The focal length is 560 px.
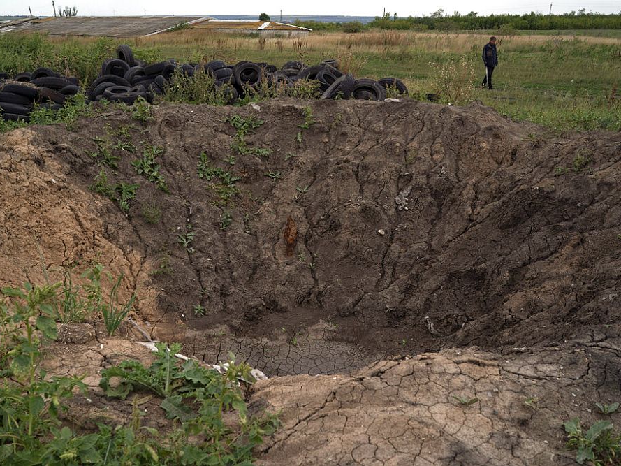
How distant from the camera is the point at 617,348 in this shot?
3.93 meters

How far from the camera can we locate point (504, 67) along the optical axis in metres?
17.3

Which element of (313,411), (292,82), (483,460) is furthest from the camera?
(292,82)

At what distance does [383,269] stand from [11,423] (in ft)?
14.2

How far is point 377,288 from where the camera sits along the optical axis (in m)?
6.35

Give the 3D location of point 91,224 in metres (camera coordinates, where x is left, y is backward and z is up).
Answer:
(2.51, -6.31, 0.10)

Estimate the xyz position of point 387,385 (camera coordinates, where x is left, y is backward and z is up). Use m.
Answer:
(-0.52, -3.76, -1.03)

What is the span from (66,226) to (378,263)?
358 cm

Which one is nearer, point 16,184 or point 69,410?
point 69,410

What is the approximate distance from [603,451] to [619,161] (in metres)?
4.09

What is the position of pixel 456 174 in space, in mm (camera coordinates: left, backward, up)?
(-1887, -7230, 759)

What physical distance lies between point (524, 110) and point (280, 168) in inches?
200

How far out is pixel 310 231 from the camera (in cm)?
707

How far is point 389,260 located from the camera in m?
6.61

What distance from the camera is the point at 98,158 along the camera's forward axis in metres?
7.10

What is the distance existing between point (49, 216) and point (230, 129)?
2993 mm

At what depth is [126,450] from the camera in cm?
286

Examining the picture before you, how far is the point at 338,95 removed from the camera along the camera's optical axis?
31.3 feet

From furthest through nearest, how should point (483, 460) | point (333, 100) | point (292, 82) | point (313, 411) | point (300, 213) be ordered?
1. point (292, 82)
2. point (333, 100)
3. point (300, 213)
4. point (313, 411)
5. point (483, 460)

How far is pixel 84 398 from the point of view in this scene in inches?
141

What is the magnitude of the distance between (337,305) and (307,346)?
2.37ft

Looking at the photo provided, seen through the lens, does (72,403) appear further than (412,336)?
No
